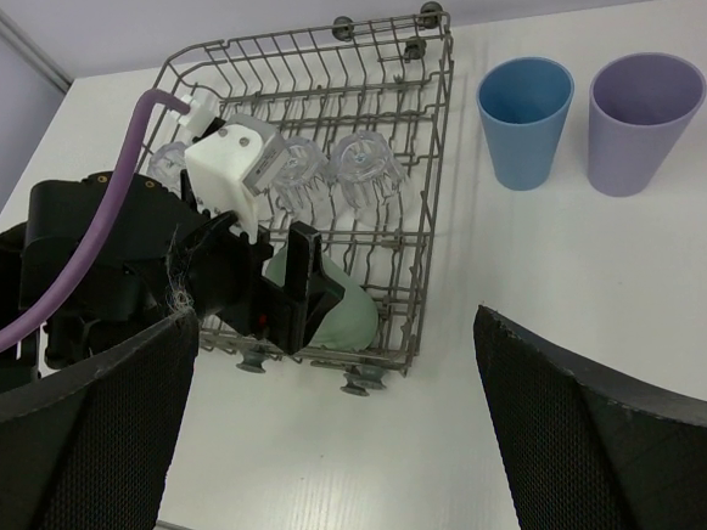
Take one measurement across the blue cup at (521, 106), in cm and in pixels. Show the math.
Actual size ≈ 13.6 cm
Edges: (499, 182), (536, 57)
Size in pixels = √((536 - 499)² + (182 - 57)²) = 130 px
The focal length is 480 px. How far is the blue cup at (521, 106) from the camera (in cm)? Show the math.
Depth = focal length · actual size / size in pixels = 480 · 13.6 / 130 = 50.2 cm
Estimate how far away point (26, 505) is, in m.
0.067
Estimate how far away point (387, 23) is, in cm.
72.1
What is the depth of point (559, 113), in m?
0.424
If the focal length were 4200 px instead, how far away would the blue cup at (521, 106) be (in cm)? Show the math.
Depth = focal length · actual size / size in pixels = 4200 · 13.6 / 130 = 439.4 cm
